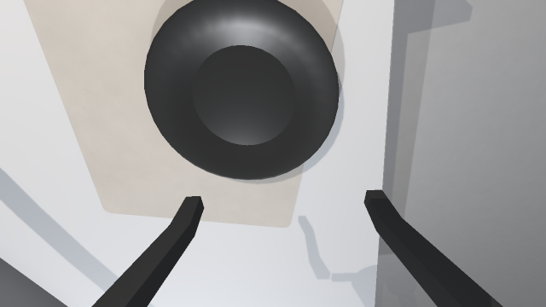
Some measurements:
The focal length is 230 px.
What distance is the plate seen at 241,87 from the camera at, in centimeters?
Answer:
25.1 cm
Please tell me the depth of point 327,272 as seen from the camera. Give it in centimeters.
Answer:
44.9 cm
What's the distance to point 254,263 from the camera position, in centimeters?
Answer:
43.6 cm
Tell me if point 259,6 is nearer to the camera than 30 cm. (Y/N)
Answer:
Y
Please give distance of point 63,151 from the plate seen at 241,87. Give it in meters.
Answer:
0.253 m
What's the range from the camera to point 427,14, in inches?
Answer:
39.6 in
